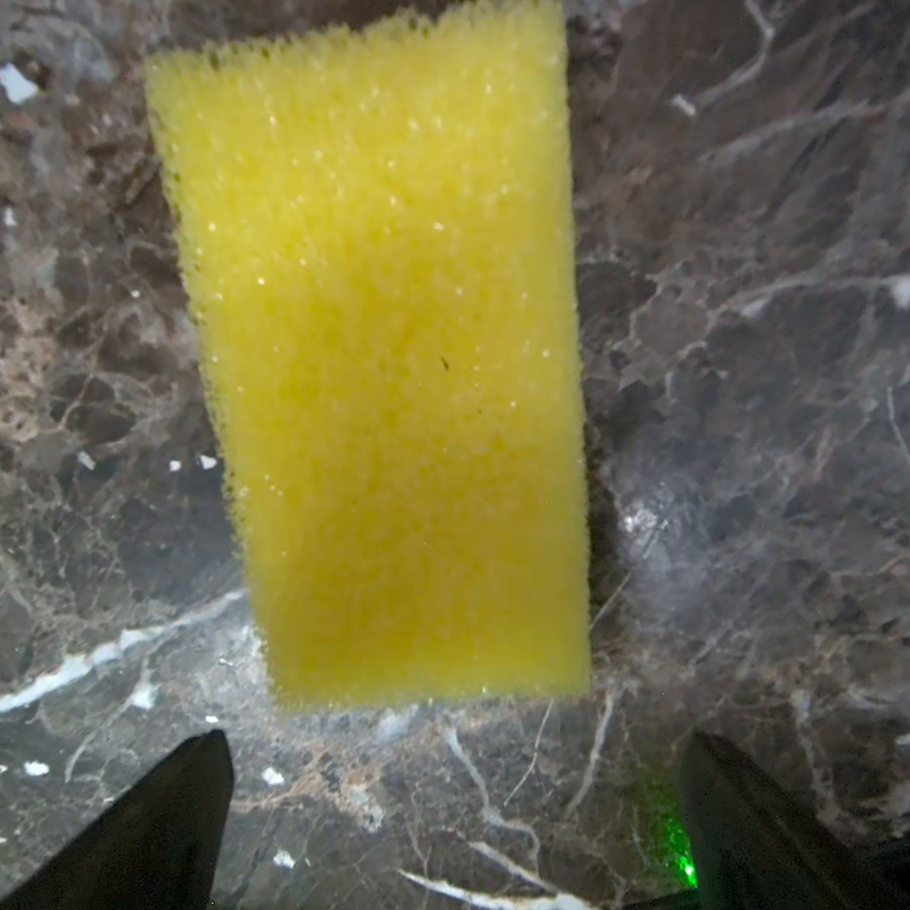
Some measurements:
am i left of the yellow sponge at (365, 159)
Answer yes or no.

no

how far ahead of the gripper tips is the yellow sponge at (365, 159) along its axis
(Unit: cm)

5.6 cm

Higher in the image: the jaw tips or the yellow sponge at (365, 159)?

the yellow sponge at (365, 159)

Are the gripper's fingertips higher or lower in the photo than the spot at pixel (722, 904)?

higher

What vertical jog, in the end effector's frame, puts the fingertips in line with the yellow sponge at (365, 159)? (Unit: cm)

9.4 cm up

